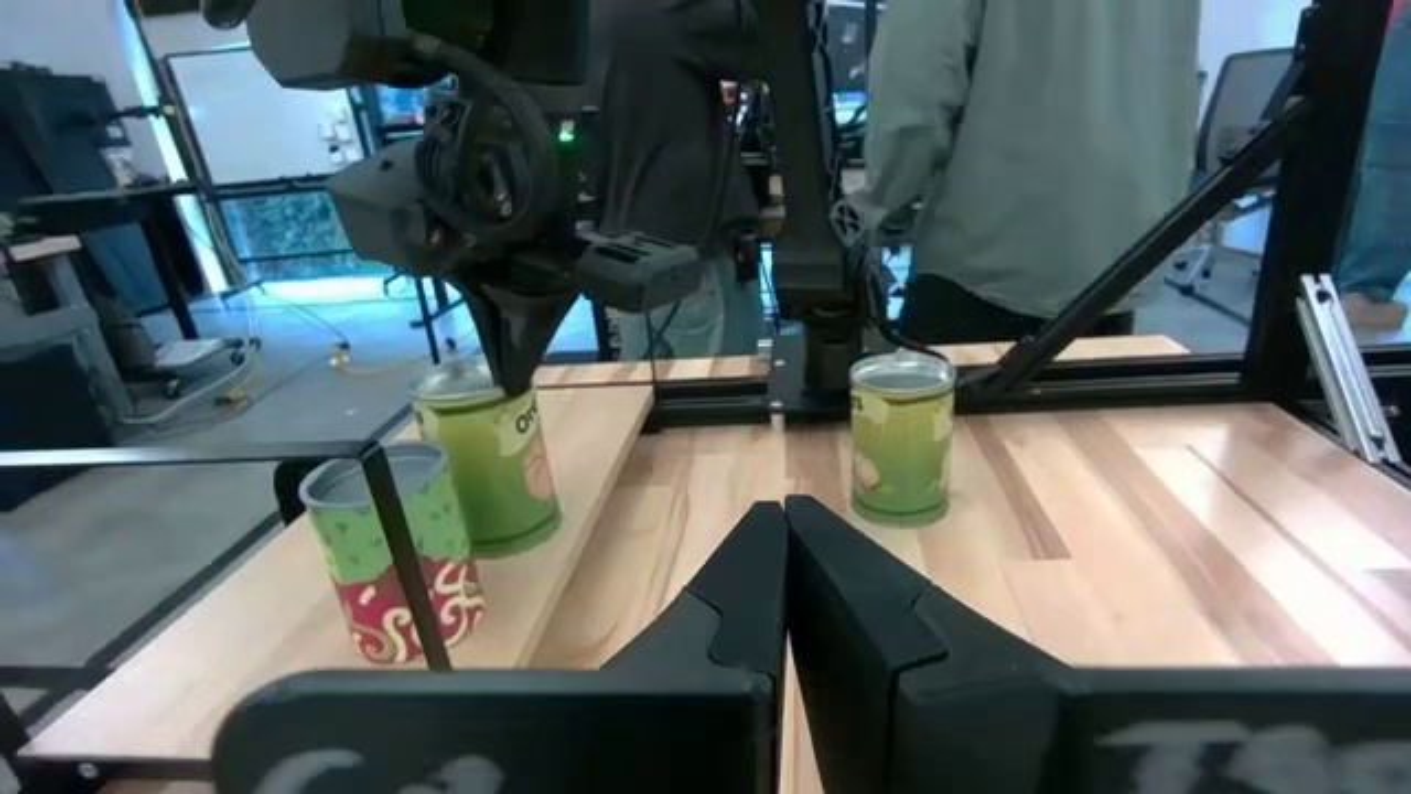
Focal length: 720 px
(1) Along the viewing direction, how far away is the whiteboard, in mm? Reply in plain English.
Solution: About 3638 mm.
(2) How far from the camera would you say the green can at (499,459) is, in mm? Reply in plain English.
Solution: Depth: 384 mm.
